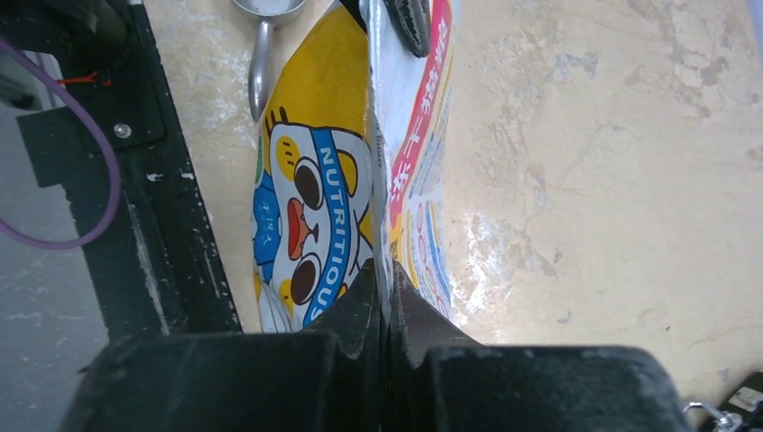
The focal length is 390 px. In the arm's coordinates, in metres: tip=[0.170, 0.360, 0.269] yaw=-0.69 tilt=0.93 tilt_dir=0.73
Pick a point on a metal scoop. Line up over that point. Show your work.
Metal scoop: at (268, 17)
Spot straight below the gripper: (336, 273)
Gap right in the image ≈ -0.070 m
Gap up in the image ≈ 0.234 m
Image right, in the arm's axes = (cos(yaw), sin(yaw)) = (cos(-0.69), sin(-0.69)) = (0.771, -0.637)
Image up, in the arm's axes = (-sin(yaw), cos(yaw)) = (0.637, 0.771)
Move = gap right × image right + gap up × image up = -0.070 × (0.771, -0.637) + 0.234 × (0.637, 0.771) = (0.095, 0.225) m
Goal = tip + move = (0.170, 0.360) + (0.095, 0.225) = (0.265, 0.585) m
Distance to move = √(0.095² + 0.225²) = 0.244 m
Lined up before moving (within 0.02 m)? 0.244 ≥ 0.02, so no
